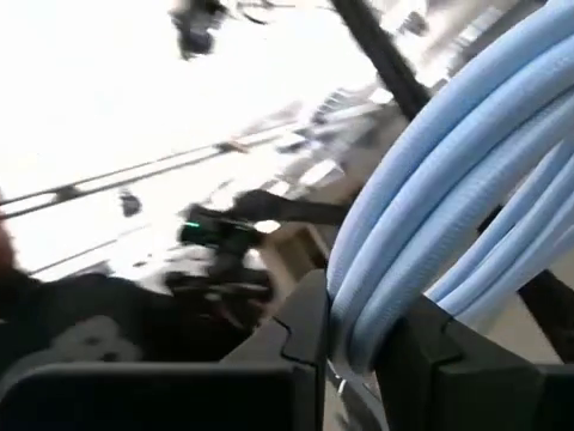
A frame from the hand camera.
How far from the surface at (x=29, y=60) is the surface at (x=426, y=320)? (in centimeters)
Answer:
Close to 271 cm.
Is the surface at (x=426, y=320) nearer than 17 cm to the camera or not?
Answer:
yes
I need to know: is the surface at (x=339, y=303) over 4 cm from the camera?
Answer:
yes
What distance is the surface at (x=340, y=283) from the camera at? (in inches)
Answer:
Roughly 3 in from the viewpoint.
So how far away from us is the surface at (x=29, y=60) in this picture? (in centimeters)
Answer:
Somewhere near 219 cm.
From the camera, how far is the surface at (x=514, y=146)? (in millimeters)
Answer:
67 mm.
